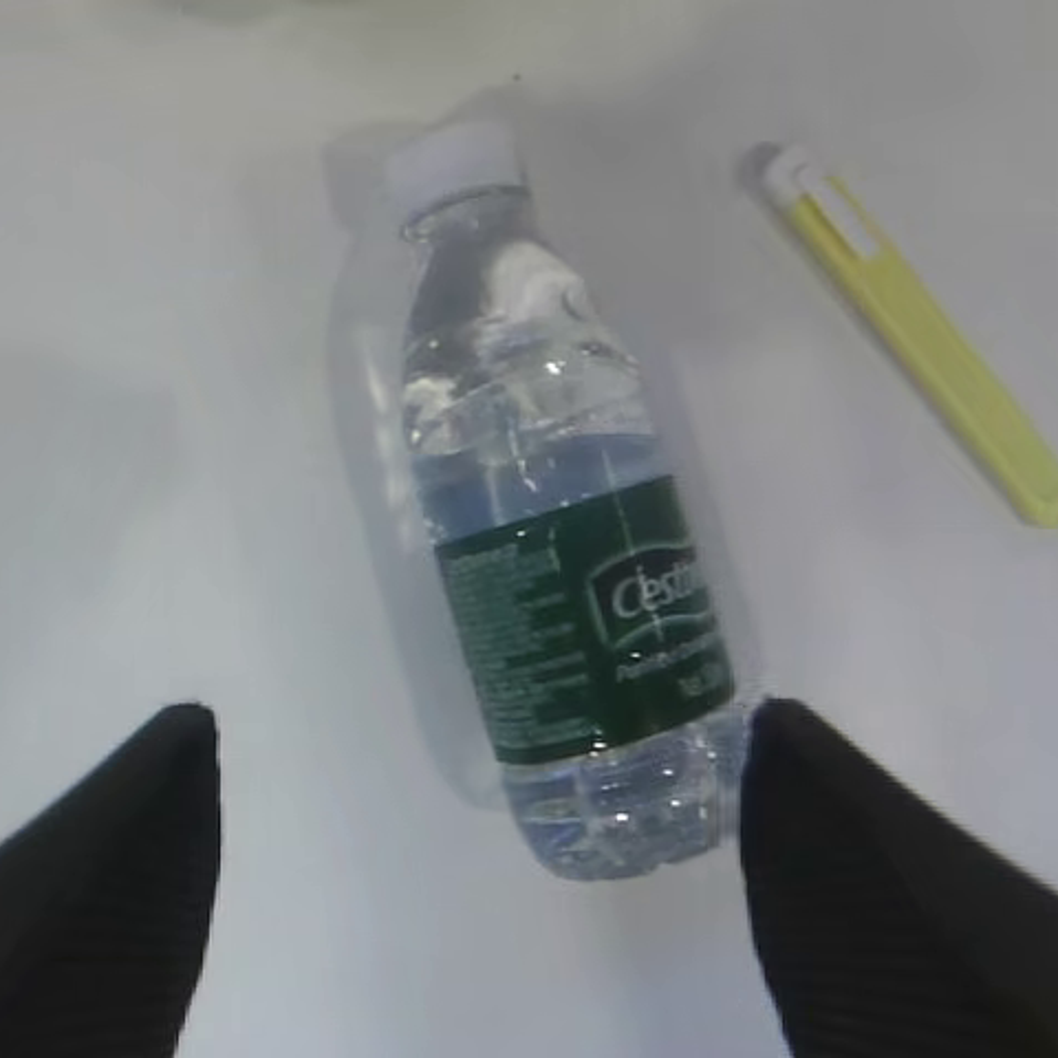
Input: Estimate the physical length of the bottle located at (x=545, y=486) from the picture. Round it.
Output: Roughly 0.17 m
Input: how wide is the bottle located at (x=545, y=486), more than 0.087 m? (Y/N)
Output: N
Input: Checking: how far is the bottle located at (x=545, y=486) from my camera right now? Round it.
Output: Roughly 0.24 m
